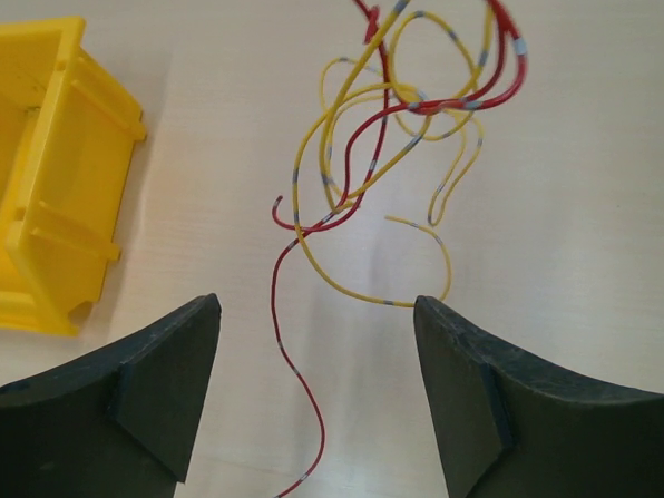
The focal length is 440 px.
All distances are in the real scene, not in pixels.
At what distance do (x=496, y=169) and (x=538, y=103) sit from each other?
52 millimetres

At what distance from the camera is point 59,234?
0.234 meters

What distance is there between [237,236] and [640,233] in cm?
23.1

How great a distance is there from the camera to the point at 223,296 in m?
0.266

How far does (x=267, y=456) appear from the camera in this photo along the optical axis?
0.235 meters

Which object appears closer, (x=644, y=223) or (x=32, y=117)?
(x=644, y=223)

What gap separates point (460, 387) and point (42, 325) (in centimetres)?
24.3

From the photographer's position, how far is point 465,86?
0.279 metres

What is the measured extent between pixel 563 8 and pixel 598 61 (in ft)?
0.151

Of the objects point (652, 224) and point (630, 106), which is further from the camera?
point (630, 106)

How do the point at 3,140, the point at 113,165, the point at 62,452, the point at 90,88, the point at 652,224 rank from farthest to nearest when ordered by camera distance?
1. the point at 3,140
2. the point at 113,165
3. the point at 90,88
4. the point at 652,224
5. the point at 62,452

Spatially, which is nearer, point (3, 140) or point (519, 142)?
point (519, 142)

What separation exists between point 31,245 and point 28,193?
0.026 metres

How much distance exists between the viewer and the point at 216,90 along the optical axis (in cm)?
31.2

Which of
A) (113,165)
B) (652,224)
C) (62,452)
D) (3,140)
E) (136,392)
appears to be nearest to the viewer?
(62,452)

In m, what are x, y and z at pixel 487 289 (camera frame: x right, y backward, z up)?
(0.086, -0.240, -0.022)

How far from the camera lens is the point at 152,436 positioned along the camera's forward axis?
93mm

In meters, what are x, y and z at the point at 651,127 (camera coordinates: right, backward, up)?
(0.185, -0.250, 0.070)

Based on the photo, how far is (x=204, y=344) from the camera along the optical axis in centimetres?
13.1

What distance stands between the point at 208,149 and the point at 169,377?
0.732 ft

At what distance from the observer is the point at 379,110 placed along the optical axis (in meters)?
0.283

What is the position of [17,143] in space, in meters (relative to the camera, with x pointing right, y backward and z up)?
(-0.235, -0.323, 0.079)

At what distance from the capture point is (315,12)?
0.317 meters
